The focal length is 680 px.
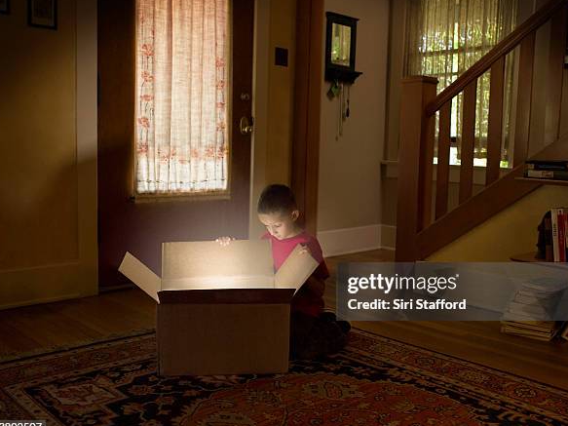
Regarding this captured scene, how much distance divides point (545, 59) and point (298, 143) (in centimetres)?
168

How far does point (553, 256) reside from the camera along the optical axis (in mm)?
3023

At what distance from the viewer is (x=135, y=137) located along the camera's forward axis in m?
3.66

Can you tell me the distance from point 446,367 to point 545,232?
0.91 meters

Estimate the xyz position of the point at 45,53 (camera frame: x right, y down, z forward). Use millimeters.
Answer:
(-1155, -773, 3309)

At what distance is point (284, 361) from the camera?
7.56 ft

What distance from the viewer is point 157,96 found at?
3705 mm

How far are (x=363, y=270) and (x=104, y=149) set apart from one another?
1.89 m

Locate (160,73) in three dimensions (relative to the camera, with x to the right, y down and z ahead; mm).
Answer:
(-670, -754, 3702)

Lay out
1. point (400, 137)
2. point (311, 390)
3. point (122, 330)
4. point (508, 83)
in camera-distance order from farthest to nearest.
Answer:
point (508, 83)
point (400, 137)
point (122, 330)
point (311, 390)

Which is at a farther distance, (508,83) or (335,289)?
(508,83)

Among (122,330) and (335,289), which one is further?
(335,289)

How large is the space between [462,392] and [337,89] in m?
3.11

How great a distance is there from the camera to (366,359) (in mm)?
2607

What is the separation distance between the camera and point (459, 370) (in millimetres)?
2500

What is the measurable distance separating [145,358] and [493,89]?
2097mm

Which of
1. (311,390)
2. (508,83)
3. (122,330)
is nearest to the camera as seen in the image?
(311,390)

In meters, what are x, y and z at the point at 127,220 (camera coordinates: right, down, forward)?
(-0.85, 0.04, 3.70)

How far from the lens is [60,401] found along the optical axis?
6.90 ft

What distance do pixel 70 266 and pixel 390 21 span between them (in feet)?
10.6

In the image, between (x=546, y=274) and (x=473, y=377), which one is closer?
(x=473, y=377)

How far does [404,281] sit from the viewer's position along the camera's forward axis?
12.1ft

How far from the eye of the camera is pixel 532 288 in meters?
3.04
